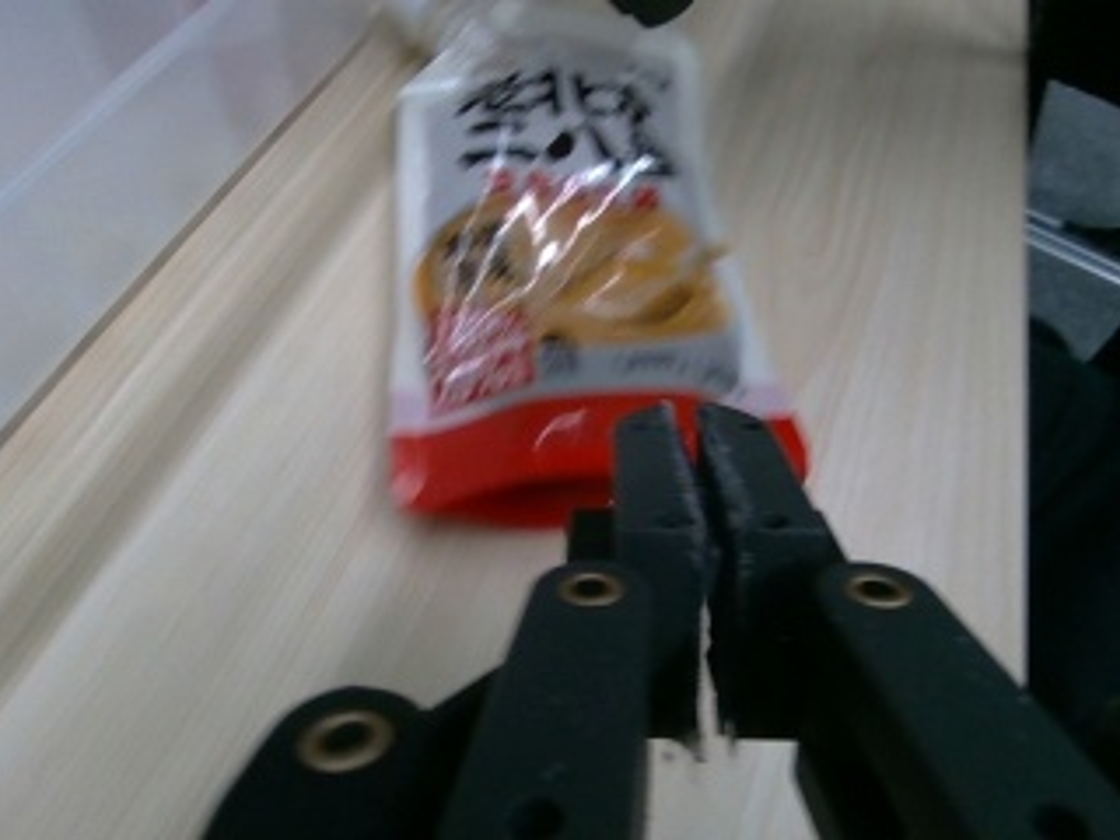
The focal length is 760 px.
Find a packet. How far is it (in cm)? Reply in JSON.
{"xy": [575, 320], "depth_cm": 17.3}
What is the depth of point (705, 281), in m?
0.191
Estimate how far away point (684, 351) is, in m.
0.173
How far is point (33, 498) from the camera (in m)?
0.145
